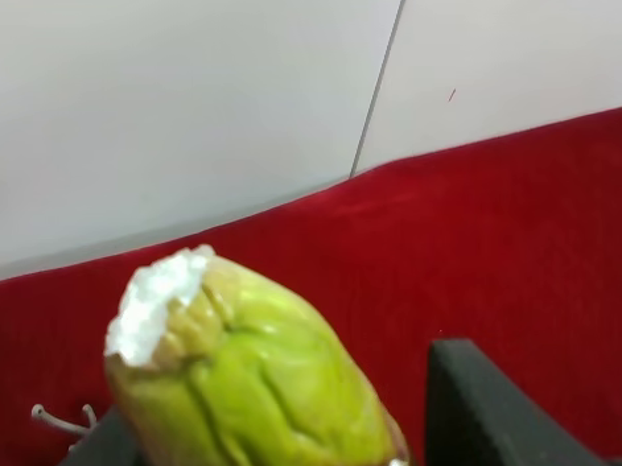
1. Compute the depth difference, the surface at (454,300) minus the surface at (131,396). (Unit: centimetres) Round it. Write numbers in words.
forty-five centimetres
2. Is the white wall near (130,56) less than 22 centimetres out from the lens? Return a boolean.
false
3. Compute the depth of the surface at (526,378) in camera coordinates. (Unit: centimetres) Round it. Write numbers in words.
fifty centimetres
